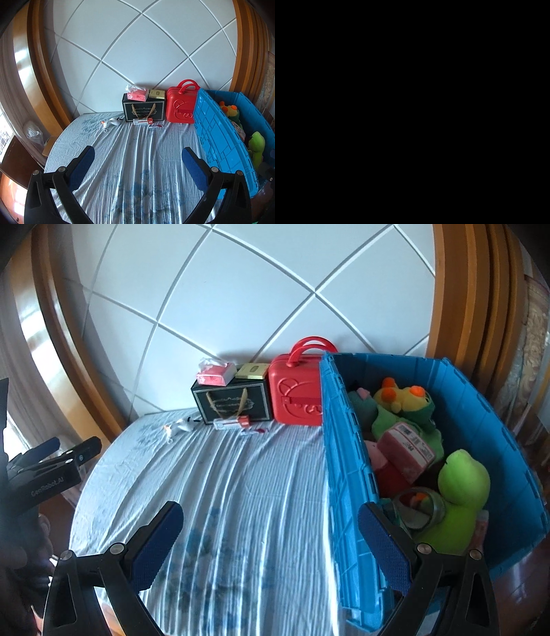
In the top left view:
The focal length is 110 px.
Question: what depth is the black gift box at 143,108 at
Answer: 27.4 inches

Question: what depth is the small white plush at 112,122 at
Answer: 29.0 inches

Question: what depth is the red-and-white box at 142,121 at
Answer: 29.2 inches

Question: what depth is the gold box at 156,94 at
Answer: 26.9 inches

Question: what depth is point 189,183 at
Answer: 16.1 inches

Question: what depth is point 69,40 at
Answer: 19.3 inches

